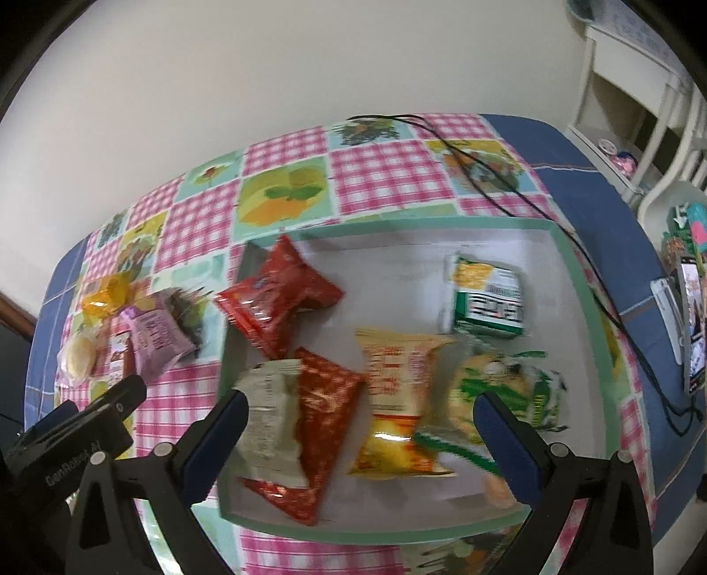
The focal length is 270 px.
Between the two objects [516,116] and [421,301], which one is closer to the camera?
[421,301]

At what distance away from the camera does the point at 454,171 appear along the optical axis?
0.885 feet

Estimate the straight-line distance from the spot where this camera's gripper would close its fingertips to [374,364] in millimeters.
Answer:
29

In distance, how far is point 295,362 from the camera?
0.167 meters

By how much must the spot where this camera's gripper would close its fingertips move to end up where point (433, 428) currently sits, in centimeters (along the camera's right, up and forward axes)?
(4.0, -2.8, 0.8)

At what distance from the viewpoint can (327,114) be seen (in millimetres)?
340

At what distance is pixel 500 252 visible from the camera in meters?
0.219

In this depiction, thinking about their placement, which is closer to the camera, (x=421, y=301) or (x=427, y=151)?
(x=421, y=301)

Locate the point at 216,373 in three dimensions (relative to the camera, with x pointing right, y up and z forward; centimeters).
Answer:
(-12.2, -5.3, 20.7)

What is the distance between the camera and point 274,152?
0.326m

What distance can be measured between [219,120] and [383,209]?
0.315 meters

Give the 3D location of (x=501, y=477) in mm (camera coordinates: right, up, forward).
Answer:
(88, -101, 127)

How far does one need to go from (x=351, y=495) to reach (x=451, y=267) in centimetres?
17.8

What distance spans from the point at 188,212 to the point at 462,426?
0.388m

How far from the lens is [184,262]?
26.6 centimetres

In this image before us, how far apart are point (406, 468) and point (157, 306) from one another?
0.256 metres

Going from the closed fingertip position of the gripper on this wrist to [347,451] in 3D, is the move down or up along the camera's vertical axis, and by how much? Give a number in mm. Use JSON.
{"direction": "down", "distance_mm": 59}

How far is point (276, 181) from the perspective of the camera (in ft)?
0.964

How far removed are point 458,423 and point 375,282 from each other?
0.424 ft

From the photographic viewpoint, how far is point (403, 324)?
203 mm

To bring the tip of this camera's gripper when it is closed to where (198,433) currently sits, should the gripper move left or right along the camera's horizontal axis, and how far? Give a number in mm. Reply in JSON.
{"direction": "left", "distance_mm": 53}

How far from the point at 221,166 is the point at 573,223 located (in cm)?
48.5

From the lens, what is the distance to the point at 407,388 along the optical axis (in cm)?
14.3

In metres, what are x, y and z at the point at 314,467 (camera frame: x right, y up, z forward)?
(-0.028, -0.101, 0.154)

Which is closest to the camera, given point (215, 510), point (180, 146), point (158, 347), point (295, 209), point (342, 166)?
point (215, 510)

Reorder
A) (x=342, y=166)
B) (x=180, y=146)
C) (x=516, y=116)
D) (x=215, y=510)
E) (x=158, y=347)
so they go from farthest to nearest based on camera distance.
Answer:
(x=516, y=116) → (x=180, y=146) → (x=342, y=166) → (x=158, y=347) → (x=215, y=510)

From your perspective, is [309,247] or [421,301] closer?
[421,301]
